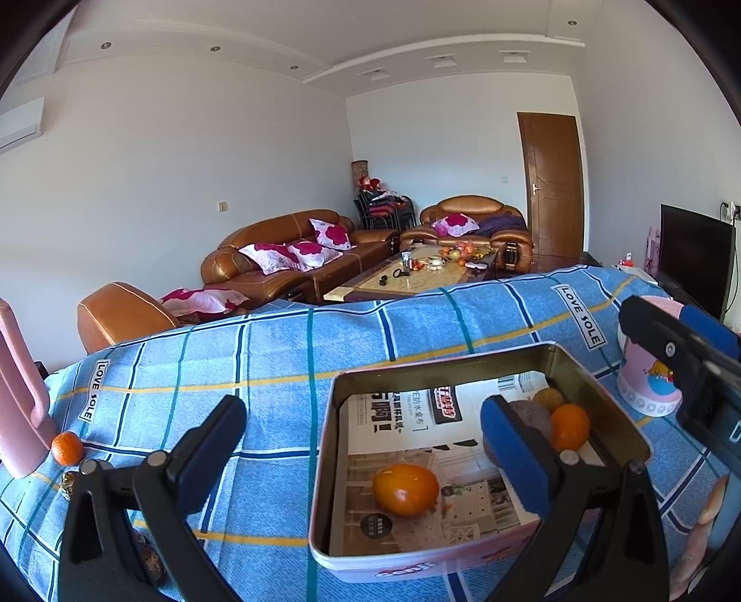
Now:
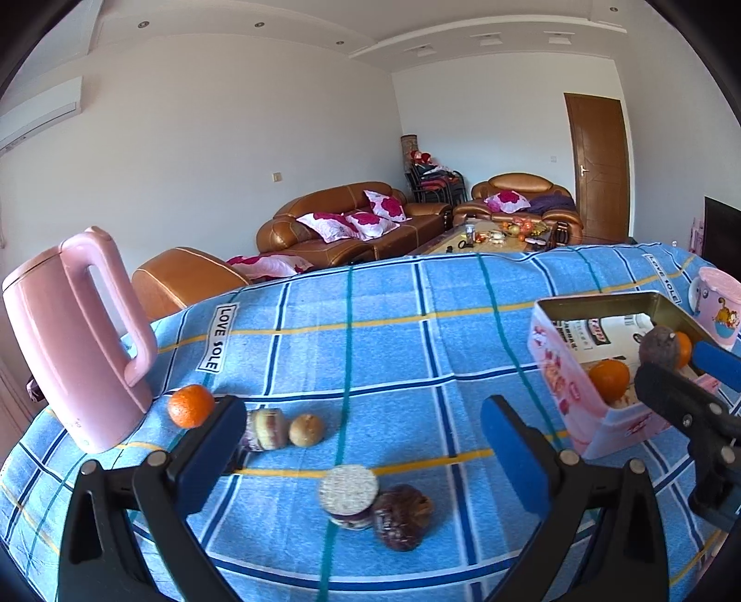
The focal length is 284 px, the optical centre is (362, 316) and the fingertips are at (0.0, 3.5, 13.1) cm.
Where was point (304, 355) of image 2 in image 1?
[141, 414]
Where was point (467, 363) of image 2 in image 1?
[262, 438]
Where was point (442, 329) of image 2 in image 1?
[251, 398]
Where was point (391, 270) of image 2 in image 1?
[219, 333]
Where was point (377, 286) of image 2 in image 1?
[204, 350]
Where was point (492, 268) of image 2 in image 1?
[320, 328]
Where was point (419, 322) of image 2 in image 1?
[232, 390]
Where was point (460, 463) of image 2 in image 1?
[206, 540]
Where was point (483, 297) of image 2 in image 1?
[300, 363]
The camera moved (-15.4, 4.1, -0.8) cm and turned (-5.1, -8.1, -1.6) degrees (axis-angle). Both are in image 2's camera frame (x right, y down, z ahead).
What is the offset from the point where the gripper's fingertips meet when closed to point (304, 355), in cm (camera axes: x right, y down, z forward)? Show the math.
Match in image 1: (141, 414)
Lens distortion: too large to triangulate
Depth: about 27.9 cm
Right of the camera = (x - centre x) * depth / focal length = (304 - 362) * 27.9 / 284 = -5.7 cm
Down from the camera = (y - centre y) * depth / focal length = (355 - 316) * 27.9 / 284 = 3.8 cm
From the fingertips = (right, down, depth) - fingertips = (-5.7, 3.8, 27.9) - (0.0, 3.5, 13.1) = (-5.7, 0.3, 14.8) cm
Between the fingers? no
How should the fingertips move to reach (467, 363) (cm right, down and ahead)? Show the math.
Match in image 1: (262, 438)
Lens distortion: too large to triangulate
Depth: about 24.6 cm
Right of the camera: about 9.7 cm
Down from the camera: about 4.3 cm
From the fingertips = (right, down, depth) - fingertips = (9.7, 4.3, 24.6) - (0.0, 3.5, 13.1) = (9.7, 0.8, 11.5) cm
Between the fingers? no
